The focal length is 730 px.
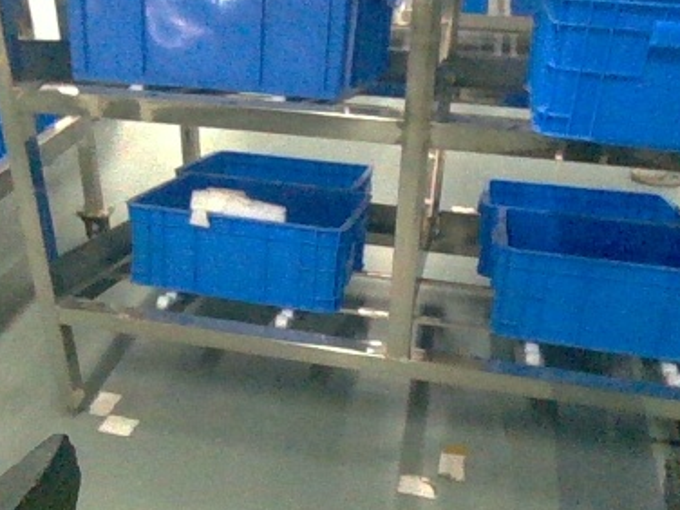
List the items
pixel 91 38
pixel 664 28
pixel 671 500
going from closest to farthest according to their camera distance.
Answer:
pixel 671 500 < pixel 664 28 < pixel 91 38

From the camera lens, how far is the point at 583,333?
1.298m

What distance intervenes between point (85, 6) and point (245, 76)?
28.2 cm

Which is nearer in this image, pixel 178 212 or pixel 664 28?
pixel 664 28

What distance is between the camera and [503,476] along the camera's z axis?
138.9 cm

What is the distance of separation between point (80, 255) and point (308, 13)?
728 mm

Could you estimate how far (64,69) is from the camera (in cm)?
125.4

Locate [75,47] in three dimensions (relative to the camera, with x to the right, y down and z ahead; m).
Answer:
(-0.433, -0.339, 1.190)

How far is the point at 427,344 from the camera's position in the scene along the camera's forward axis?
1.692m

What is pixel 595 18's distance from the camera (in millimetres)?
869

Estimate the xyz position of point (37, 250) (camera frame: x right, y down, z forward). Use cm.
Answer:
(-55.2, -0.8, 131.5)

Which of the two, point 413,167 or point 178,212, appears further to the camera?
point 178,212

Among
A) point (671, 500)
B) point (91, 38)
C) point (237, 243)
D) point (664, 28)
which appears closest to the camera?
point (671, 500)

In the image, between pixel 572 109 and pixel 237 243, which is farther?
pixel 237 243

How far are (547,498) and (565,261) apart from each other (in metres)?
0.449

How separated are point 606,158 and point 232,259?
2.306 ft

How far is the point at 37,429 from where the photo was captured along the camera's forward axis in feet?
4.798

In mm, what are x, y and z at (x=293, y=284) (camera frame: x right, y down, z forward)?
(-88, 57, 1374)

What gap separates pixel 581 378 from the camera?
47.96 inches

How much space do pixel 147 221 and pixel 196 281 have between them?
0.147 metres

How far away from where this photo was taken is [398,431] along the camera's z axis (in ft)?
4.894

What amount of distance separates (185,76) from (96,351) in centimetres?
80.1

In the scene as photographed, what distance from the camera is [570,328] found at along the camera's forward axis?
4.261 ft
